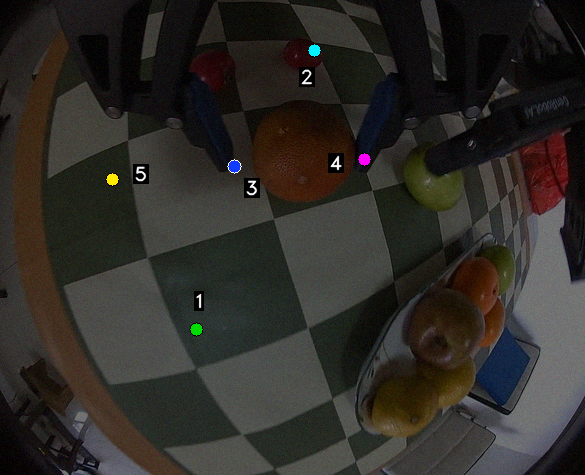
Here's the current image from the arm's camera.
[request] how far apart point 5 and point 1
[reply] 10.5 cm.
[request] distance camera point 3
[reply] 13.0 cm.
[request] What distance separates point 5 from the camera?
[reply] 10.2 cm.
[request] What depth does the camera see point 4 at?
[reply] 10.1 cm.
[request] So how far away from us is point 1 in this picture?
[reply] 11.5 cm.
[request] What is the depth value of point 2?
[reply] 13.0 cm.
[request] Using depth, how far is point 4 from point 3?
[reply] 7.6 cm.
